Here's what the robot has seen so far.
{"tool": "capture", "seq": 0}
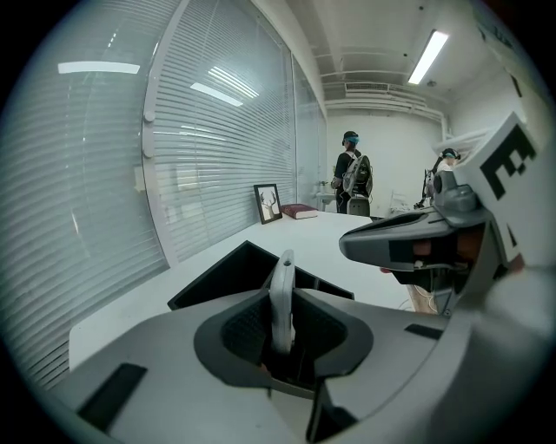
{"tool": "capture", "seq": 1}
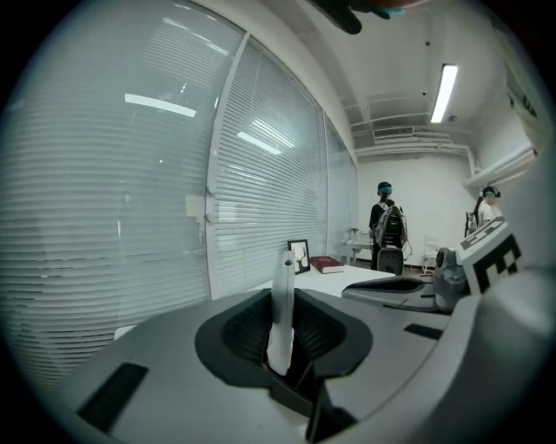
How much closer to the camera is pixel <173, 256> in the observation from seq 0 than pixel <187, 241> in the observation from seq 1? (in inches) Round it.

2 inches

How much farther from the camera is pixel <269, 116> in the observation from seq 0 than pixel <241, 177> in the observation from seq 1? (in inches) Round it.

6 inches

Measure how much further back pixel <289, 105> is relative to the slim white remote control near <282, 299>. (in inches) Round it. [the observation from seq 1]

27 inches

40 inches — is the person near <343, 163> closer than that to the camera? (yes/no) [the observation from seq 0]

no

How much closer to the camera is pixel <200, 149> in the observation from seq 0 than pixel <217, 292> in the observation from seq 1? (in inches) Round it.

3 inches

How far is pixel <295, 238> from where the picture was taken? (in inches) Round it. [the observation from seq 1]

34 inches

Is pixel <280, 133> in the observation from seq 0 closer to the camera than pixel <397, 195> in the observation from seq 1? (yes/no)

yes

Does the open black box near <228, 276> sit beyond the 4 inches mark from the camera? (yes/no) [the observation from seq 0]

yes

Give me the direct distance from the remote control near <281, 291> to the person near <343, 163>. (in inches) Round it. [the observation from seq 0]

62 inches

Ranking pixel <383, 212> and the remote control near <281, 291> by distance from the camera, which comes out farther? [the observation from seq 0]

pixel <383, 212>

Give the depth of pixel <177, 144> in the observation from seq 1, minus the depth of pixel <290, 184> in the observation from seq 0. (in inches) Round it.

-30 inches

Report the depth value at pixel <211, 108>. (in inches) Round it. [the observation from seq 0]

14 inches

